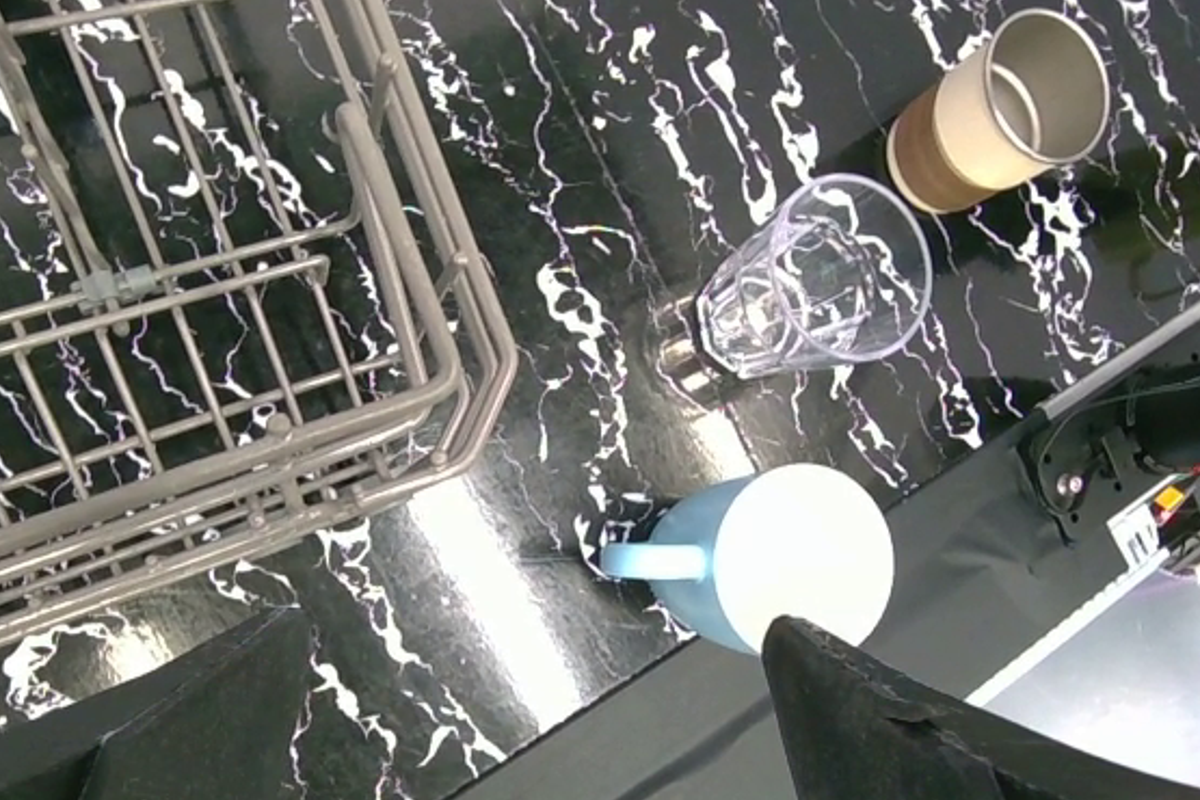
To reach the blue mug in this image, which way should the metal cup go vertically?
down
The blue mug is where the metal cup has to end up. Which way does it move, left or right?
left
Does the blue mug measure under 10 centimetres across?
yes
